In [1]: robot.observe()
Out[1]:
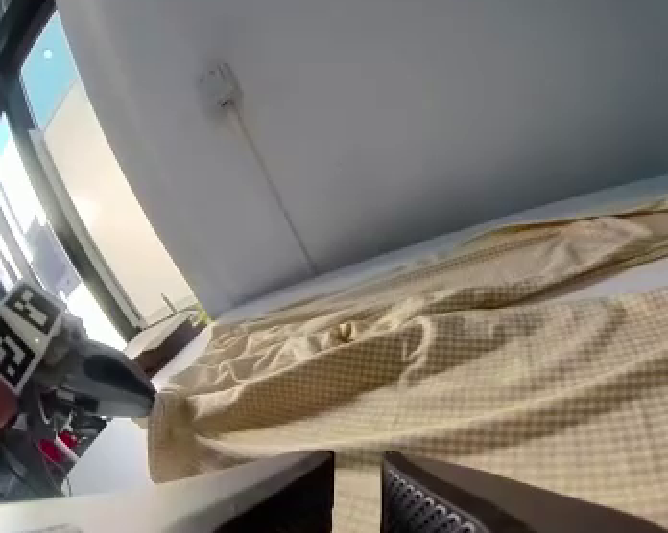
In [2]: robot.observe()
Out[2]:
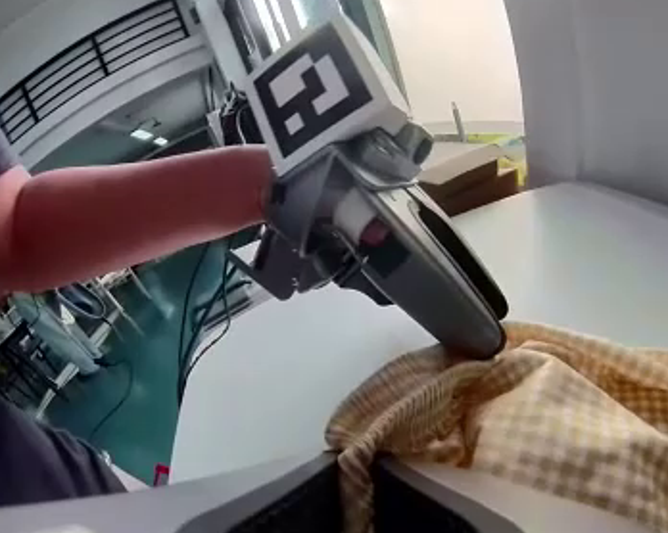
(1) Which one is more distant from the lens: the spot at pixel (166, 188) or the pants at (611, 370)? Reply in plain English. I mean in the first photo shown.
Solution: The spot at pixel (166, 188) sits farther back.
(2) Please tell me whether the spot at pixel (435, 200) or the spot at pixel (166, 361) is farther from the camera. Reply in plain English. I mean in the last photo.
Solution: The spot at pixel (166, 361) is farther.
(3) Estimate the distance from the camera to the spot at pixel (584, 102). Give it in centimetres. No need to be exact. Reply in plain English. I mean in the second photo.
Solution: About 32 centimeters from the camera.
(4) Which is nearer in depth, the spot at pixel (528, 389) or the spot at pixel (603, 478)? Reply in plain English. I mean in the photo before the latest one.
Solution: The nearer one is the spot at pixel (603, 478).
